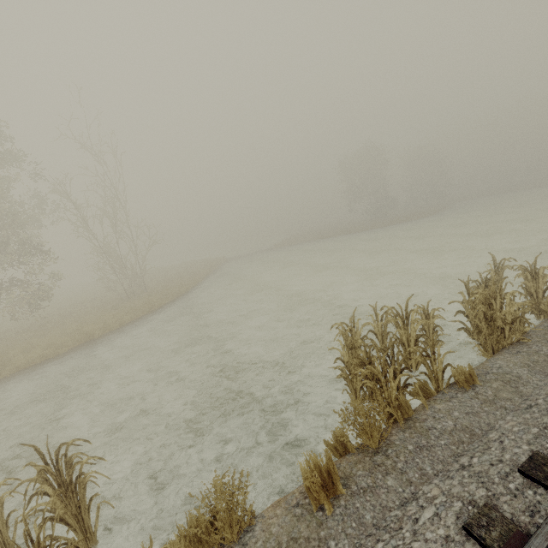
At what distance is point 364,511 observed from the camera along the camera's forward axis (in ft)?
10.3

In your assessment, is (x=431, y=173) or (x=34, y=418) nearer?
(x=34, y=418)

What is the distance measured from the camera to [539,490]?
9.28ft

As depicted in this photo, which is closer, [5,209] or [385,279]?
[385,279]

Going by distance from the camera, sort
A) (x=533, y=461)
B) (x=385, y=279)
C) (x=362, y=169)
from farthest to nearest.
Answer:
(x=362, y=169)
(x=385, y=279)
(x=533, y=461)

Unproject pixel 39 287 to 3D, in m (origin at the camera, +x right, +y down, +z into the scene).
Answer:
(-15.61, 0.88, 18.27)

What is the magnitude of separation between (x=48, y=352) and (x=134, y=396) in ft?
26.9

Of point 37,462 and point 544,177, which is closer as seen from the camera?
point 37,462

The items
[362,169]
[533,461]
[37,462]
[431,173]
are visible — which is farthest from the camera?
[431,173]

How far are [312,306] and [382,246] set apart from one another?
1518 cm

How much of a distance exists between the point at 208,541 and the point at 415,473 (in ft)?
8.71

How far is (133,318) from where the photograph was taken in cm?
1731

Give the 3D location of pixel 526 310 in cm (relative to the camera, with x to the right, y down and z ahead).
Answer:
(581, 84, 631)

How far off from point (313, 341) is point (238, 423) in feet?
13.0

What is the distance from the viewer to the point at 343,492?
11.1 ft

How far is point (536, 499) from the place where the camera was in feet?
9.05

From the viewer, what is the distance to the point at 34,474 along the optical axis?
601 cm

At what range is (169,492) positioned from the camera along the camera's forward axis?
4844 millimetres
